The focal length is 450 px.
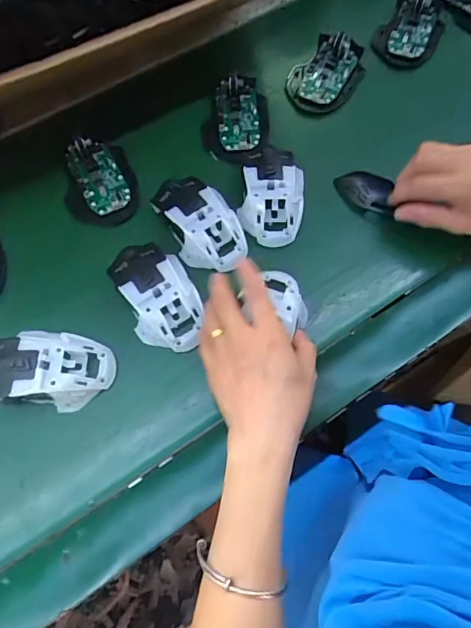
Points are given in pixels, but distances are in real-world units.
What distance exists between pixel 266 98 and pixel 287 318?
29.9 cm

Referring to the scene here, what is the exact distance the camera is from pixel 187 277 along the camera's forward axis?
420mm

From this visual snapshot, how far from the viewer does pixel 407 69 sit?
21.53 inches

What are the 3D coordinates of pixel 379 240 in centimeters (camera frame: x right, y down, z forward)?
(14.6, -7.4, 45.3)

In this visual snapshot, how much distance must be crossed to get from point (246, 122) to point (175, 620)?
847mm

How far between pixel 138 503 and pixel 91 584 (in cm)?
6.5

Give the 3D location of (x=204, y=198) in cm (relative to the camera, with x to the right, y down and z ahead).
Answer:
(-3.0, -11.2, 43.6)

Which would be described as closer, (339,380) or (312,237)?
(339,380)

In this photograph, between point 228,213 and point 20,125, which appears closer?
point 228,213

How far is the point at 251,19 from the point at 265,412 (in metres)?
0.564

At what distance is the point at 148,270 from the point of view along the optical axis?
408 mm

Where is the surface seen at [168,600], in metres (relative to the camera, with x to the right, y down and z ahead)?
(-0.127, 0.541, 0.844)

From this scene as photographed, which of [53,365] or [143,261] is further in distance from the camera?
[143,261]

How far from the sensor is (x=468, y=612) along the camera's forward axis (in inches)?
6.68

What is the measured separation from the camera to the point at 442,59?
1.828 feet

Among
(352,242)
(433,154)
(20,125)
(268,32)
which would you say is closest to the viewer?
(433,154)

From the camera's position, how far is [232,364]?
34.3 centimetres

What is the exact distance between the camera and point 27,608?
337 mm

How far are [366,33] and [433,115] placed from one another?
0.329m

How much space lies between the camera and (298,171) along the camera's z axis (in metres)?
0.453

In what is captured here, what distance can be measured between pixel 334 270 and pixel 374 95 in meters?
0.242

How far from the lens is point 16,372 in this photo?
0.371m

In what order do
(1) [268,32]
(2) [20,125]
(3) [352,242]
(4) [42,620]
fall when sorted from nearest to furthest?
1. (4) [42,620]
2. (3) [352,242]
3. (2) [20,125]
4. (1) [268,32]
